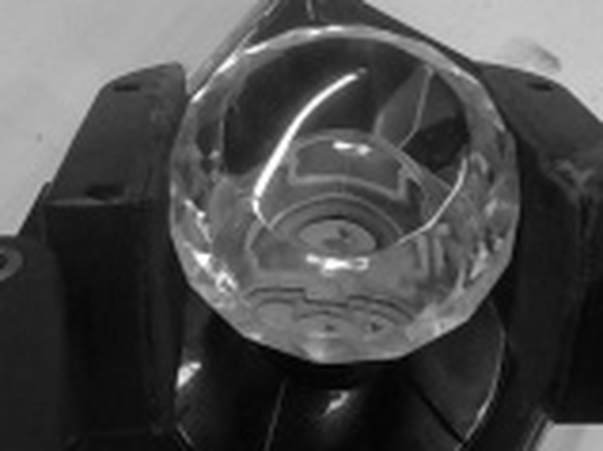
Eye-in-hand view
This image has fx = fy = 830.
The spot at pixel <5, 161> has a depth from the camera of 16.4 cm.
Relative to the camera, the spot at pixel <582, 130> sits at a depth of 9.0 cm.
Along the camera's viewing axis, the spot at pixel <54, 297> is 7.2 cm out.
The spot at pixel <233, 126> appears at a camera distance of 9.0 cm.
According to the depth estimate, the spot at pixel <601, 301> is 8.1 cm from the camera.
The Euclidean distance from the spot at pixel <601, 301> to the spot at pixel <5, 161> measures 12.4 cm.
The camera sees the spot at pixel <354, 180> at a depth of 9.1 cm.
